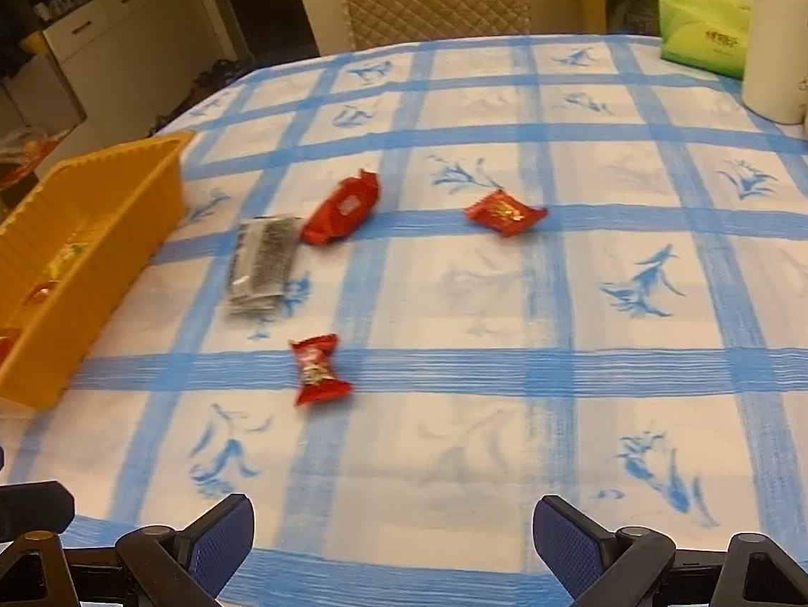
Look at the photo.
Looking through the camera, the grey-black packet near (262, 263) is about 33.0 cm away.
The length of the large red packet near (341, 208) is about 6.5 cm.
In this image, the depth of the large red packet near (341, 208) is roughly 34.4 cm.
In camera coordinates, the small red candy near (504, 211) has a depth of 31.5 cm.
